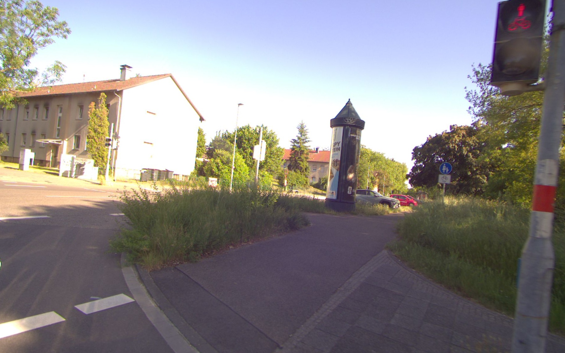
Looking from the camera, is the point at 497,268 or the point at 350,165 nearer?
the point at 497,268

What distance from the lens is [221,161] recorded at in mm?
34063

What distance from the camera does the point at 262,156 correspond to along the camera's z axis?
547 inches

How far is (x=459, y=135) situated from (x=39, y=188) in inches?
1730

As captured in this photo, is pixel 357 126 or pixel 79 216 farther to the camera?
pixel 357 126

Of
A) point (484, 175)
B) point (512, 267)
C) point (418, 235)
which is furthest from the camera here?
point (484, 175)

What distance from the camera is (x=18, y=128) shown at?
3512 centimetres

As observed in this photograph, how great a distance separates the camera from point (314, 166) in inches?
2930

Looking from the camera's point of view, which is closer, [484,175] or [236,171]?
[236,171]

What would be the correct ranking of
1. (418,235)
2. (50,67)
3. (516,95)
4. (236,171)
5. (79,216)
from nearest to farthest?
(516,95) < (418,235) < (79,216) < (50,67) < (236,171)

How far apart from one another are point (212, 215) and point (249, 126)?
104 ft

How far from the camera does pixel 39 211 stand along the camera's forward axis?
8.14 metres

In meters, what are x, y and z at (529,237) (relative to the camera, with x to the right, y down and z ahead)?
(4.83, 1.15, 5.88)

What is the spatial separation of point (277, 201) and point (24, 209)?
262 inches

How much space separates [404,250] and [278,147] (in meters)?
33.8

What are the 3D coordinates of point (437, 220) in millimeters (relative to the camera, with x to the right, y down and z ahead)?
(4213, 1153, 8220)

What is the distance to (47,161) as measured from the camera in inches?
1254

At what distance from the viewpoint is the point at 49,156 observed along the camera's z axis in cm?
3127

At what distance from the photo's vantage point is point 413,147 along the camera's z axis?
4696cm

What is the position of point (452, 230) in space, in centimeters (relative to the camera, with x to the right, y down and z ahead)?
(389, 120, 693)

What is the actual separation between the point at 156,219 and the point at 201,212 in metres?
0.86

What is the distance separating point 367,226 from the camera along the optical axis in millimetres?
9657

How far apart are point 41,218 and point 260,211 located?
5167 mm
